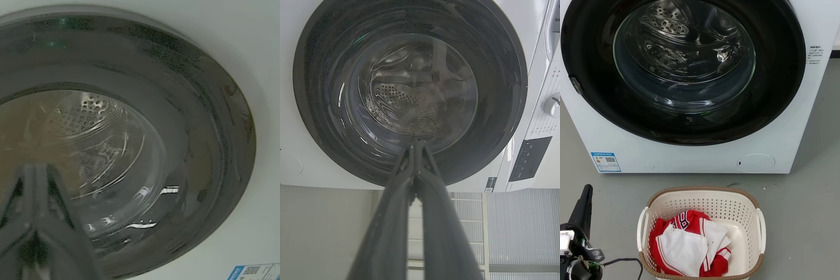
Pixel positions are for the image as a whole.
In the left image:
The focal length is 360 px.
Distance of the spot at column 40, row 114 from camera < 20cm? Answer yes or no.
No.
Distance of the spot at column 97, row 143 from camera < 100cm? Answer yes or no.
Yes.
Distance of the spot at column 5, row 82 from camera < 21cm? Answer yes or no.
No.
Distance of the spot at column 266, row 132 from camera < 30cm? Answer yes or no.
No.
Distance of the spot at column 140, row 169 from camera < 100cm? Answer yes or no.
Yes.
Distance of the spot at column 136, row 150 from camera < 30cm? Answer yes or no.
No.
